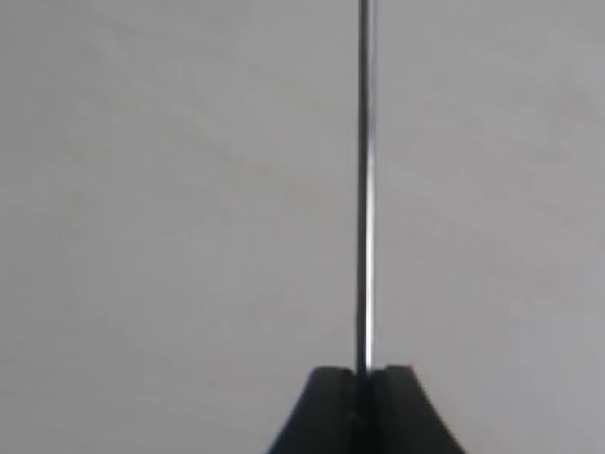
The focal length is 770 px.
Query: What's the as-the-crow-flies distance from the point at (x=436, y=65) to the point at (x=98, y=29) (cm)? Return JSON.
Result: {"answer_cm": 12.3}
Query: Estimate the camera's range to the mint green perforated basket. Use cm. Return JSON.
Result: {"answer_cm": null}
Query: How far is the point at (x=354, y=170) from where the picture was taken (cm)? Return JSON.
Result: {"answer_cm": 29.1}
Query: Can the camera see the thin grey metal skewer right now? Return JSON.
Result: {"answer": true}
